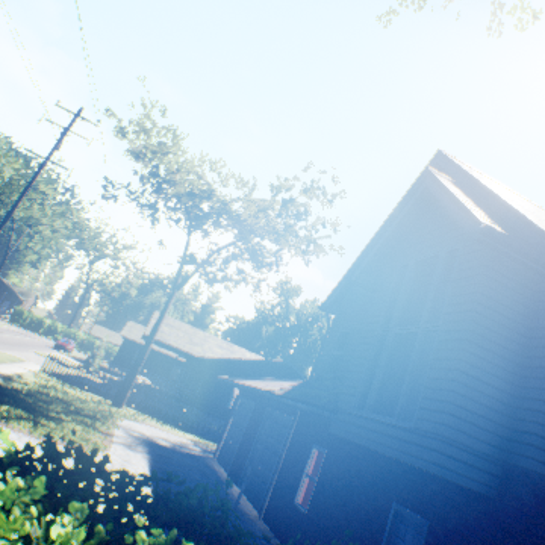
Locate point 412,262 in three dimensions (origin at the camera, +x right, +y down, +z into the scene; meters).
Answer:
(3.17, -0.26, 10.63)

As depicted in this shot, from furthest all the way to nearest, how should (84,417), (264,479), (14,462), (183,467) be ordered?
(84,417) > (183,467) > (264,479) > (14,462)

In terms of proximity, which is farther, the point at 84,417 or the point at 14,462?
the point at 84,417

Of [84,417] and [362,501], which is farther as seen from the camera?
[84,417]

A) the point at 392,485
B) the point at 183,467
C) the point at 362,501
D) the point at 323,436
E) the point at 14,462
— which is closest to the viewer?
the point at 14,462

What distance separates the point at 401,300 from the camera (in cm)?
1038

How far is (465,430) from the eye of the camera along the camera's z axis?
745 centimetres

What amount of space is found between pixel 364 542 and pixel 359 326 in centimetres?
611

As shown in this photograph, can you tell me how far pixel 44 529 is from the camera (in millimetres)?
2737

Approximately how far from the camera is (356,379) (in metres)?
10.9

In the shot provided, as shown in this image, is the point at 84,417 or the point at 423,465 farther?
the point at 84,417

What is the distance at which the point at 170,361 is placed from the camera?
64.9 meters

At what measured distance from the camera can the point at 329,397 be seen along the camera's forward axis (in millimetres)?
12448

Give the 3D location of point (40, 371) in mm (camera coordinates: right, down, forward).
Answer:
(-13272, 5511, 30349)

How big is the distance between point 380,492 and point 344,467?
6.46ft

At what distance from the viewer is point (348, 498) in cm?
1145

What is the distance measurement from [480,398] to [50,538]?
21.7 ft

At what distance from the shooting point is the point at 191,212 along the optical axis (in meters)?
35.6

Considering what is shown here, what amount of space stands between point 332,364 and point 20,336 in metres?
54.6

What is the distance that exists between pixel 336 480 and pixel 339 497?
1.65ft

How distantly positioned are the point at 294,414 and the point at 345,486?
5.36m

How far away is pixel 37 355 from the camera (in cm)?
4345

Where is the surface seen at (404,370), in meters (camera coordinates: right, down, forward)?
(3.21, 2.27, 11.62)
